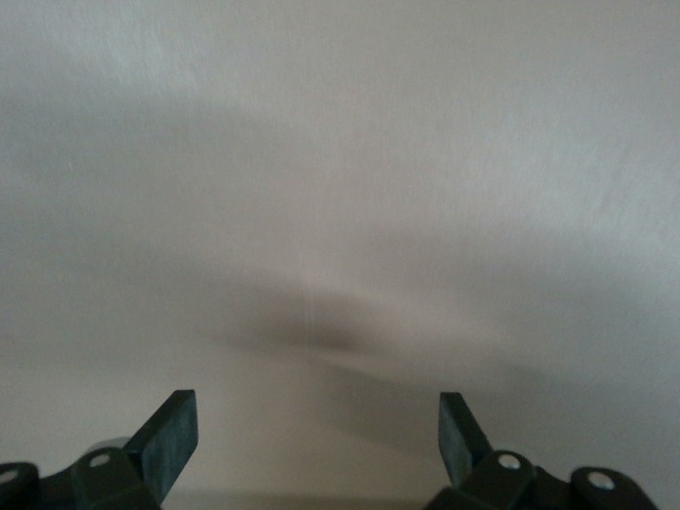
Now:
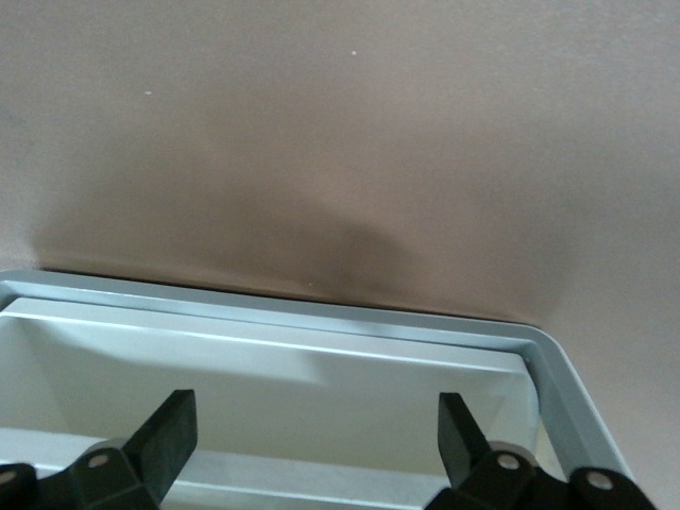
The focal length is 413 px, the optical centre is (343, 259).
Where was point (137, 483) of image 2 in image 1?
on the gripper
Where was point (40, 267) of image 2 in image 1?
out of view
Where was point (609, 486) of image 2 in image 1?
on the gripper
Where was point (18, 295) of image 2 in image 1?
out of view
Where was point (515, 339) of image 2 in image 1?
out of view
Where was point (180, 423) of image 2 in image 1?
on the gripper
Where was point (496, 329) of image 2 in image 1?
out of view
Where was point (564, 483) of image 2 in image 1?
on the gripper
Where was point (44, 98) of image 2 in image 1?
out of view
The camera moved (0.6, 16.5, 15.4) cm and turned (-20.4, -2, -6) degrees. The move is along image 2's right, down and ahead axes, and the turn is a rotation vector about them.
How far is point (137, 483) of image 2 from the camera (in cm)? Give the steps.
Same point in image 1: it moves with the camera, so can't triangulate
Estimated depth ≈ 8.9 cm
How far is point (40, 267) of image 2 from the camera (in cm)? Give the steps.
Same point in image 1: out of view, so can't triangulate
Estimated depth ≈ 21.3 cm
